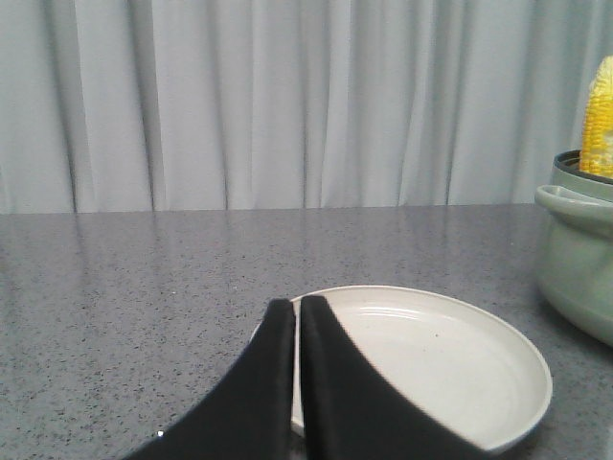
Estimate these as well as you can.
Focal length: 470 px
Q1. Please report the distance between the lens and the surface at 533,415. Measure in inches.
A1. Estimated at 10.7 inches.

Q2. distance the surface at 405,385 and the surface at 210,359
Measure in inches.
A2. That's roughly 5.8 inches.

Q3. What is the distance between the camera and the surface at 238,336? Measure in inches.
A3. Depth: 15.7 inches.

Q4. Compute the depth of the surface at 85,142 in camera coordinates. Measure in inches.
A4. I'd say 30.0 inches.

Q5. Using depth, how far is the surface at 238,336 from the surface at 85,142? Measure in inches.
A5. roughly 20.0 inches

